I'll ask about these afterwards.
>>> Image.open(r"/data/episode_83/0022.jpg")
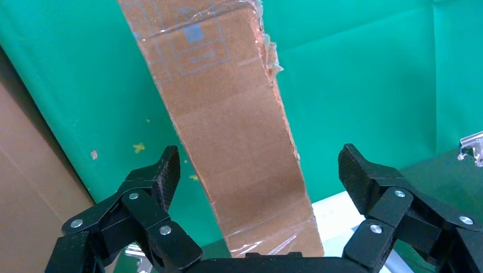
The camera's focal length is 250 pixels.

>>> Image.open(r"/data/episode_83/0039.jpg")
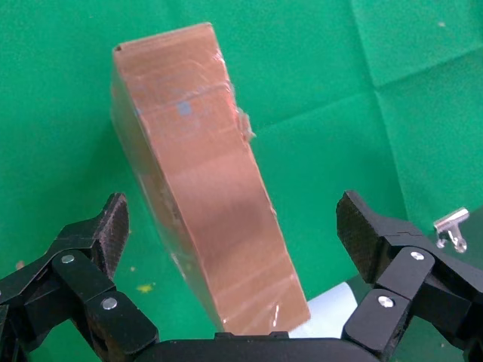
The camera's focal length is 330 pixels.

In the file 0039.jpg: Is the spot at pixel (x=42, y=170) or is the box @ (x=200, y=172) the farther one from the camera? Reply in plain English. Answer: the spot at pixel (x=42, y=170)
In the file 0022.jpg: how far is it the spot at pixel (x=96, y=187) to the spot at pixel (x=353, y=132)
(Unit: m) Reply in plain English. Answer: I get 0.450 m.
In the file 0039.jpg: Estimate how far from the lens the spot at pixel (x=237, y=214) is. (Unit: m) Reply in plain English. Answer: About 0.185 m.
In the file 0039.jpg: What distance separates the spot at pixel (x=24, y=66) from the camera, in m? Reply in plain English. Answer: Maybe 0.352 m.
